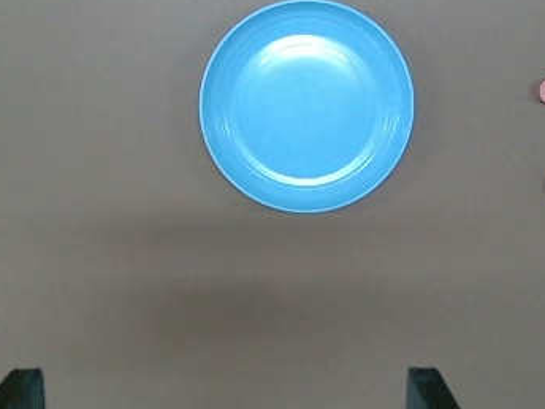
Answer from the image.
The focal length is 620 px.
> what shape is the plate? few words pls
round, with a raised rim
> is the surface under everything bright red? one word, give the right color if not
Gray
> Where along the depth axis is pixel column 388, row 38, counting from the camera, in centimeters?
Around 54.4 centimeters.
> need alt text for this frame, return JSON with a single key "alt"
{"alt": "Overhead view of a shiny blue plate on a plain gray-brown surface, with two dark gripper tips at the bottom edge"}
